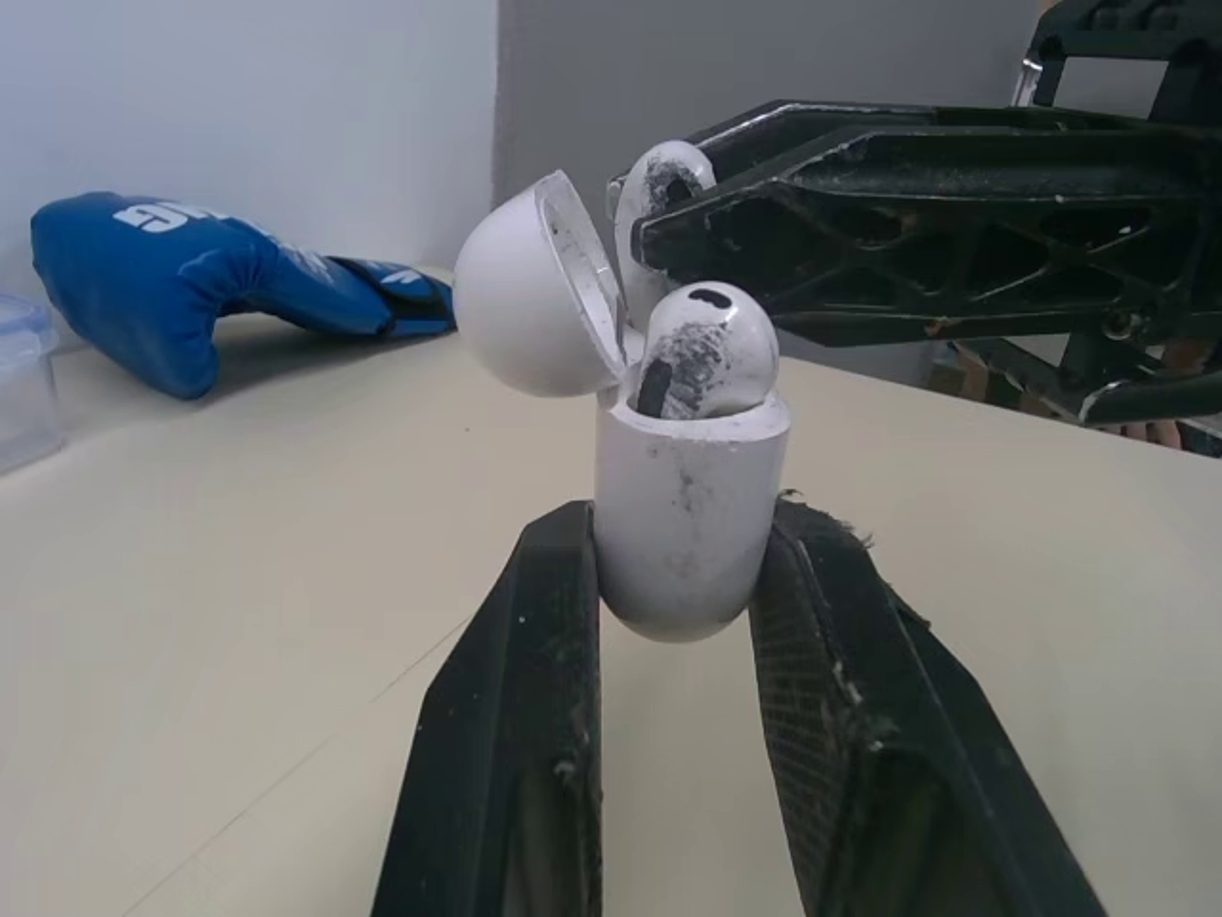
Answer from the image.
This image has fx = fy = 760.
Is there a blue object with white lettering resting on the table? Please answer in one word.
Yes

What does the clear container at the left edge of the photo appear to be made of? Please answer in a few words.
Transparent plastic

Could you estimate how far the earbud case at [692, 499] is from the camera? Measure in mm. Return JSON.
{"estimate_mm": 73}

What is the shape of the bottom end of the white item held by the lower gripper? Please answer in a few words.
Rounded, like a dome

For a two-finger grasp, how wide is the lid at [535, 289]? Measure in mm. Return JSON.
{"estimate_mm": 18}

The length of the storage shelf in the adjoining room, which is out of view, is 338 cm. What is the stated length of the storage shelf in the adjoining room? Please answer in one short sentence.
The stated length of the storage shelf is 338 cm.

